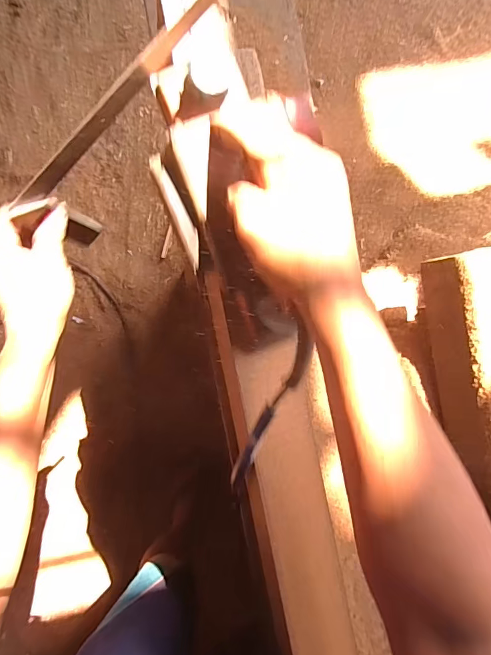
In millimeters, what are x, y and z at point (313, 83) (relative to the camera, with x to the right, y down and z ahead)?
(198, -709, 1202)

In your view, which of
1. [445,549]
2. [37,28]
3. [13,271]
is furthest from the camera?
[37,28]

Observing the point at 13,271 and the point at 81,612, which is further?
the point at 81,612

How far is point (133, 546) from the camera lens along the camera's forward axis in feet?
3.92

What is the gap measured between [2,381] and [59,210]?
0.578 ft

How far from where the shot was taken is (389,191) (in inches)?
43.65

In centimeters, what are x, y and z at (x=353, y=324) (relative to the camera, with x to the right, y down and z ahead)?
(6.8, -0.2, 26.3)

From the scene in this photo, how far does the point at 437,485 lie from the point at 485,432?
1.551 feet

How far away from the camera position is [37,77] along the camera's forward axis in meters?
1.13

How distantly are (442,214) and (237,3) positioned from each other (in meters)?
0.70

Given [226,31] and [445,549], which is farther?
[226,31]

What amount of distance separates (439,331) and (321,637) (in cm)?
45.9

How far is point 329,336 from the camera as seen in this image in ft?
0.87

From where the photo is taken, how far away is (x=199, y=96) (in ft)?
1.12

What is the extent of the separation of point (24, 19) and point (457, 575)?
4.931 ft

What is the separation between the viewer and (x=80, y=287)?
1.14 meters

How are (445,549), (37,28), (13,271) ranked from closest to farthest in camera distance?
(445,549), (13,271), (37,28)

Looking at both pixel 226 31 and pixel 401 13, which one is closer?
pixel 226 31

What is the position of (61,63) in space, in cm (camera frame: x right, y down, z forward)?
(-50.6, -72.6, 114.1)

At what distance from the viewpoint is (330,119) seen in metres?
1.20

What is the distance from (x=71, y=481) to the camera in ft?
3.90

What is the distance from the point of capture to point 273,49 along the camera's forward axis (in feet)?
1.83

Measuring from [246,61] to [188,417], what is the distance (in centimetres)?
92.8
